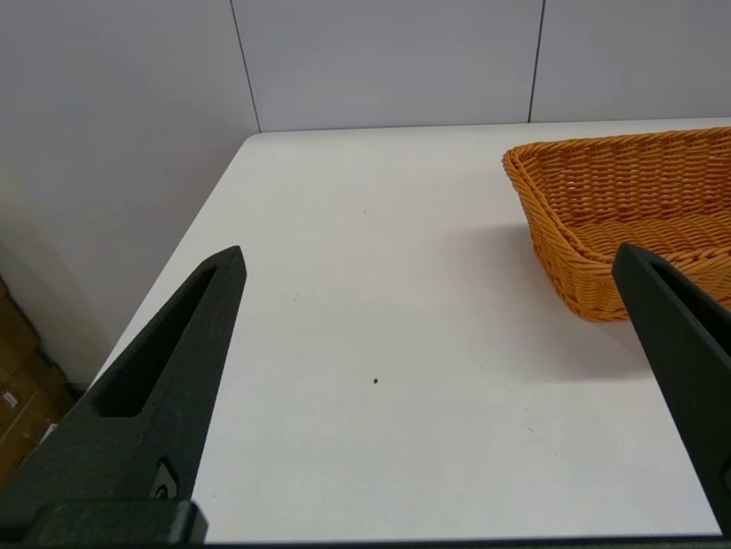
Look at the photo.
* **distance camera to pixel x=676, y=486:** 28.2 centimeters.
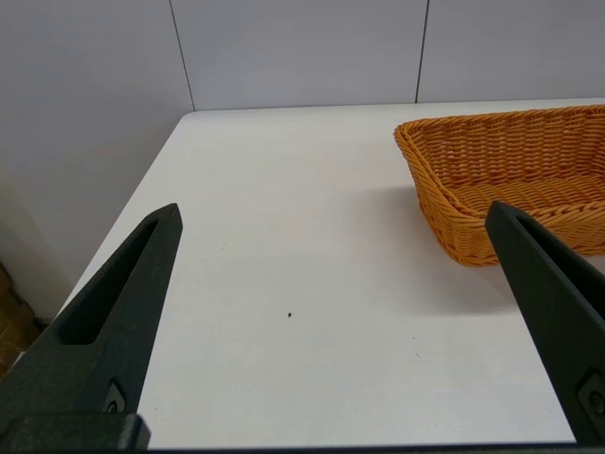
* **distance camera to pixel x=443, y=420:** 28.6 centimeters.
